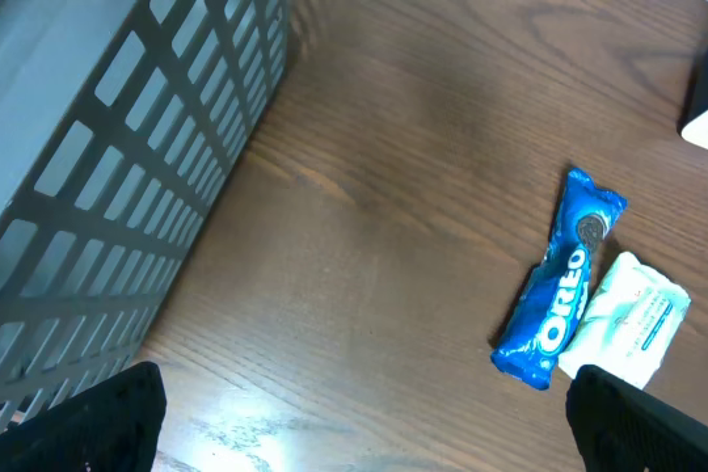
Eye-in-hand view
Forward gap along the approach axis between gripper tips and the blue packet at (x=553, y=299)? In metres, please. About 0.216 metres.
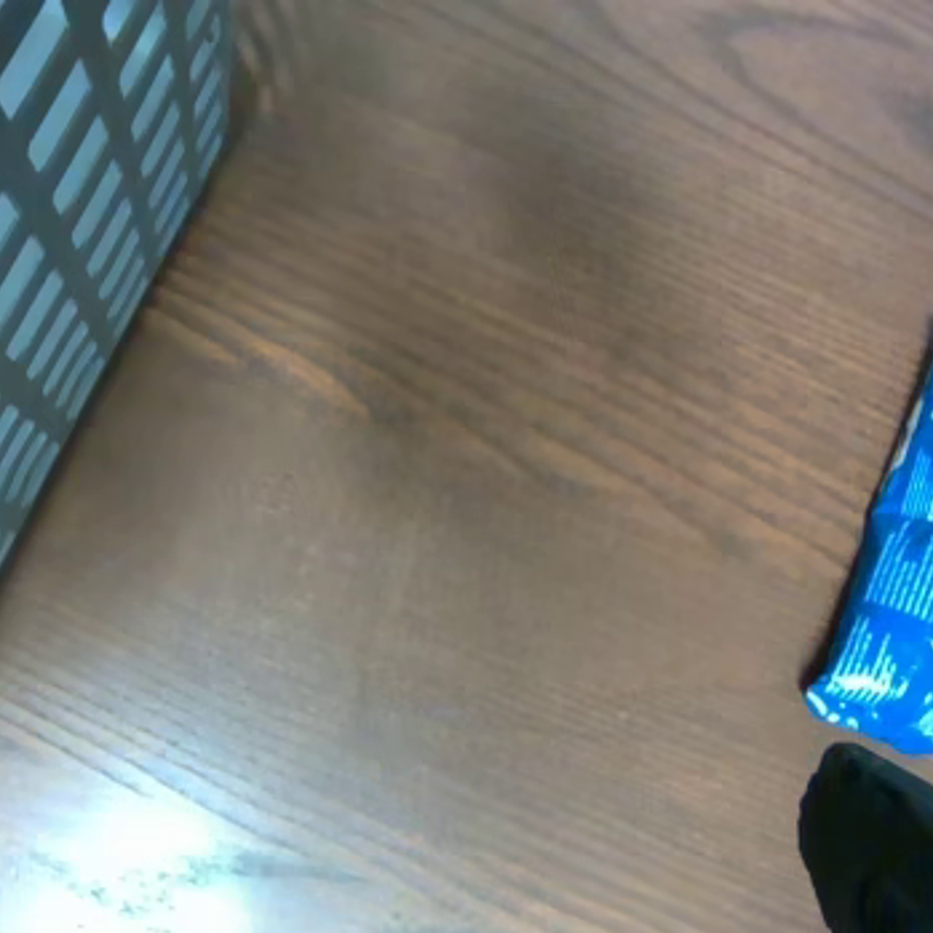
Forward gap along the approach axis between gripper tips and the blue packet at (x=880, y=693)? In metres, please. About 0.217 metres.
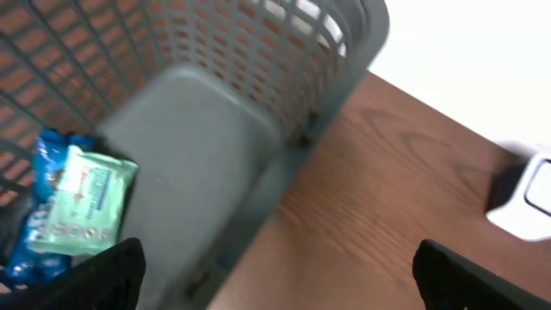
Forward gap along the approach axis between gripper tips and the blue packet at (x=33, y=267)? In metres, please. About 0.151 metres.
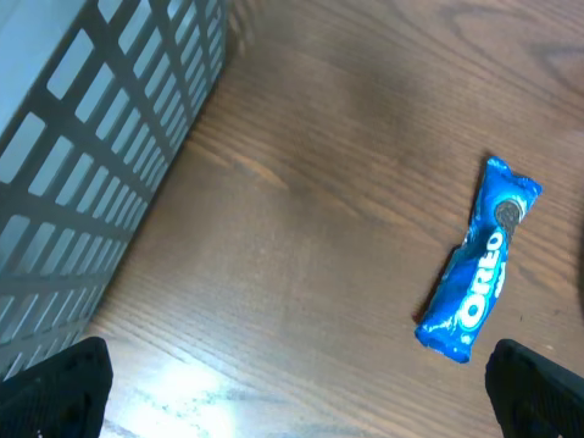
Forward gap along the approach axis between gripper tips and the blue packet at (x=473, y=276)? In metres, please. About 0.218 metres.
